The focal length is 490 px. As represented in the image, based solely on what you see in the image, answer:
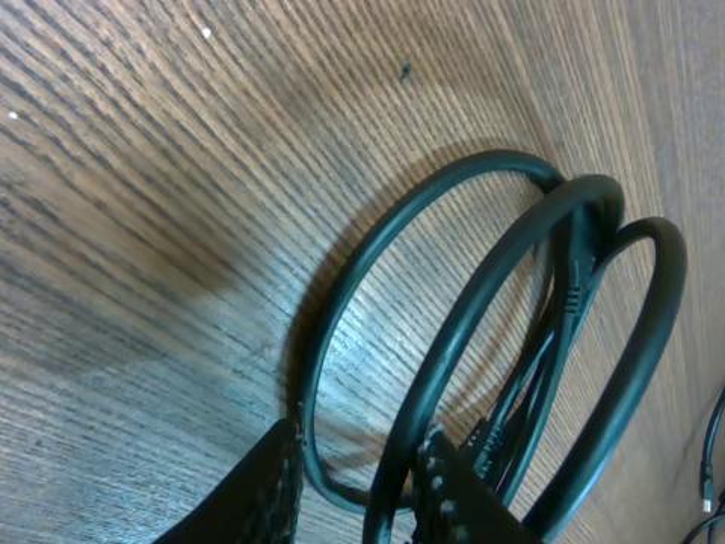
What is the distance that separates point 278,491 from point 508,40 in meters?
0.117

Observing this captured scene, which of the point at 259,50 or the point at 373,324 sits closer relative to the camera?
the point at 259,50

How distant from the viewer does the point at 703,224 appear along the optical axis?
0.238m

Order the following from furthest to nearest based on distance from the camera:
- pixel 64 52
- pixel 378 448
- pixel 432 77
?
pixel 378 448, pixel 432 77, pixel 64 52

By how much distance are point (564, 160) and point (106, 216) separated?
13.3 cm

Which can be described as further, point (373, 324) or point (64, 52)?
point (373, 324)

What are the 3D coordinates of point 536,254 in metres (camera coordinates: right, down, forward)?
(0.060, -0.006, 0.167)

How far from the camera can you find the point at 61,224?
3.28 inches

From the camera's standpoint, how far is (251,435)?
0.408 feet

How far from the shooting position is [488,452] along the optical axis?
0.180m

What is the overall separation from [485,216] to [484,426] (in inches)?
3.29

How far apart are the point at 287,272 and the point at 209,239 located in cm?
2.0

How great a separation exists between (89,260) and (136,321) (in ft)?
0.051

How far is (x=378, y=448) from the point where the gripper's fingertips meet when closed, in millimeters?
65

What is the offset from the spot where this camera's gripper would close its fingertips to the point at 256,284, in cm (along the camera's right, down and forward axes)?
(-2.3, -3.1, 1.4)

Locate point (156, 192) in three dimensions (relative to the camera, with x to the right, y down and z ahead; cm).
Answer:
(-3.8, -1.5, 9.0)

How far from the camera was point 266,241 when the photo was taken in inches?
4.20

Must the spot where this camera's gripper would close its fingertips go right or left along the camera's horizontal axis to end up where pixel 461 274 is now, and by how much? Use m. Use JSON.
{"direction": "right", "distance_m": 0.030}

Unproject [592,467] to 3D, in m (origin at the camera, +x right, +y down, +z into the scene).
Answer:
(0.039, 0.033, 0.081)

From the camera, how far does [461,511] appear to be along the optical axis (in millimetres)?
62

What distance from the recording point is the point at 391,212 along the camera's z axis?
12.2 cm

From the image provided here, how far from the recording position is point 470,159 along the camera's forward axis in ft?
0.430

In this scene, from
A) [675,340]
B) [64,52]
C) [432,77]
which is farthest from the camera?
[675,340]

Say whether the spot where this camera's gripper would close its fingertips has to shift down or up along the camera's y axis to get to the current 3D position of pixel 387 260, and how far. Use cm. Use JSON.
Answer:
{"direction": "up", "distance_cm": 3.7}

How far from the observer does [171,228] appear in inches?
3.70

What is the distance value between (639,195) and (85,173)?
0.191m
